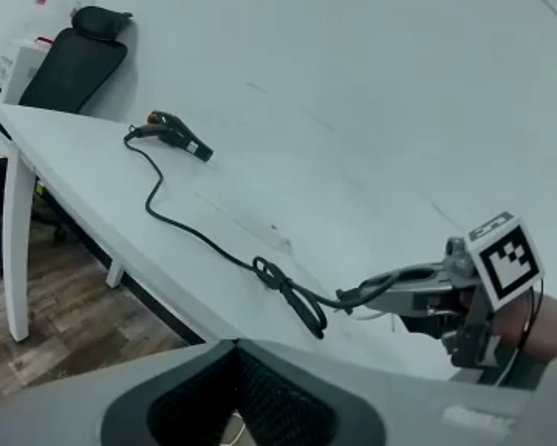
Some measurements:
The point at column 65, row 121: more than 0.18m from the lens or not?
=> Yes.
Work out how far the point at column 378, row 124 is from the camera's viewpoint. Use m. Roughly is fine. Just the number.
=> 0.70
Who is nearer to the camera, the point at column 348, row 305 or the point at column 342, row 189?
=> point at column 348, row 305
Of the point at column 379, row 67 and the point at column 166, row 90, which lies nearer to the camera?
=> point at column 379, row 67
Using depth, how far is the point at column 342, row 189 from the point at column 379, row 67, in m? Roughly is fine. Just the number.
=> 0.42
